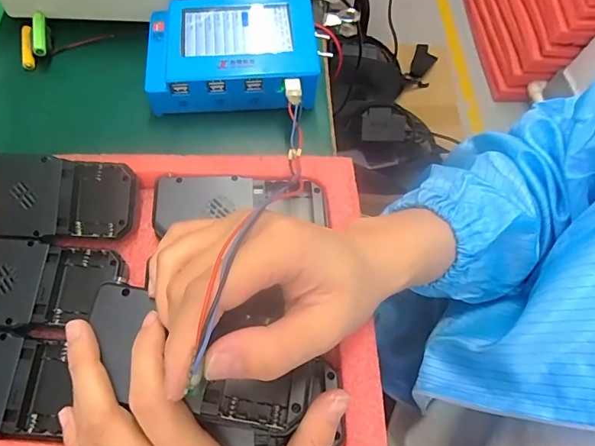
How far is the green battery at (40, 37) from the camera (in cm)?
38.7
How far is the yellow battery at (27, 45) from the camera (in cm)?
39.9
